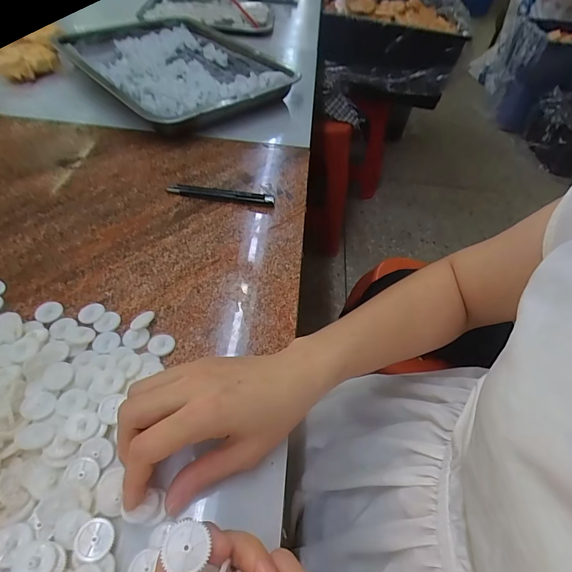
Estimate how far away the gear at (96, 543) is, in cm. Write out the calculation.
Opposite edges: (93, 517), (93, 562)
Actual size ~ 2.7 cm
Apparent size = 562 - 517 = 45 px
Focal length ~ 360 px
Distance from the camera = focal length * actual size / apparent size = 360 * 2.7 / 45 = 21.6 cm
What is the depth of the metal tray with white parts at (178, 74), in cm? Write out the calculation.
Opposite edges: (55, 39), (300, 79)
Actual size ~ 42.9 cm
Apparent size = sqrt((300 - 55)**2 + (79 - 39)**2) = 248 px
Distance from the camera = focal length * actual size / apparent size = 360 * 42.9 / 248 = 62.3 cm
